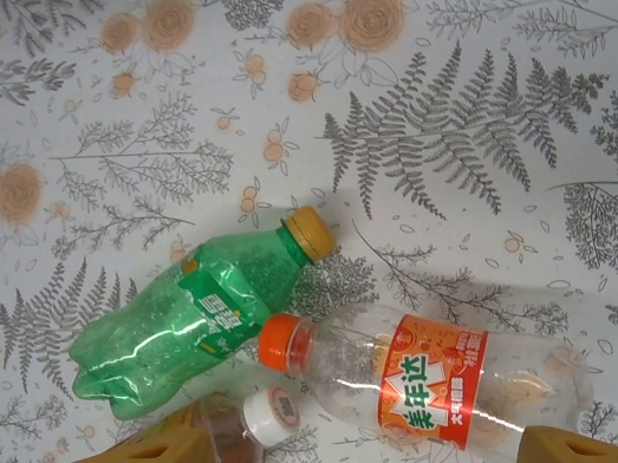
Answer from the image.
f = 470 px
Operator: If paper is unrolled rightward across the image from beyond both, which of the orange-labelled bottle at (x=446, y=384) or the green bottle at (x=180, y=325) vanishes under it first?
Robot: the green bottle
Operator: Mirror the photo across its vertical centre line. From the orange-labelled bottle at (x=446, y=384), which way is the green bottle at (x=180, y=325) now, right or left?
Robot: right
